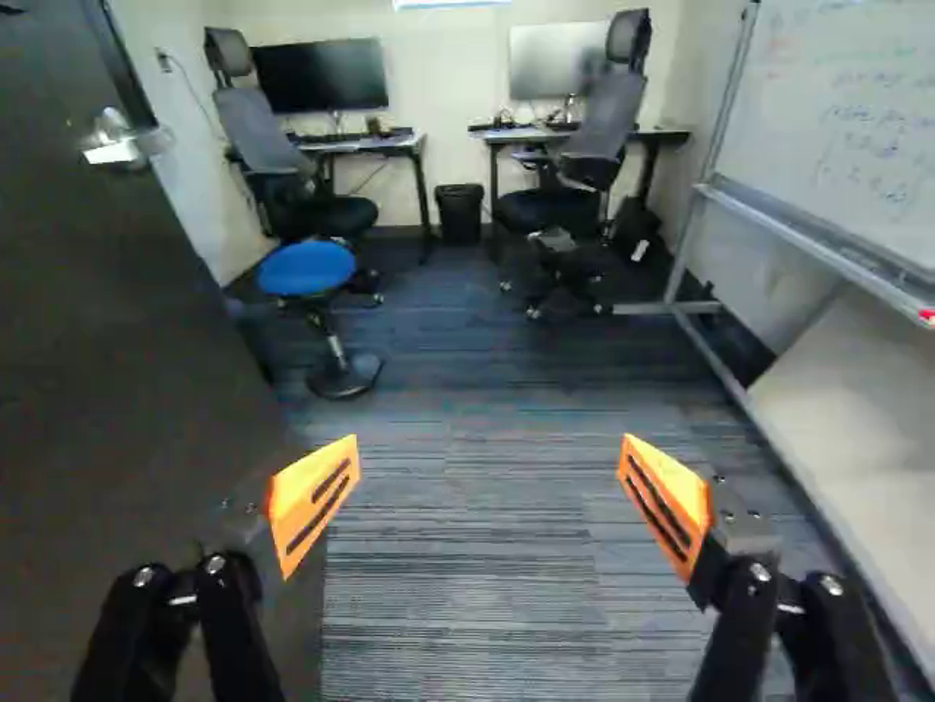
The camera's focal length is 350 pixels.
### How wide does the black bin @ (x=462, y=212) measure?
31.9 centimeters

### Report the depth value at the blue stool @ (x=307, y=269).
118.6 centimeters

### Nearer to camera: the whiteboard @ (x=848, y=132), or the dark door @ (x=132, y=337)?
the dark door

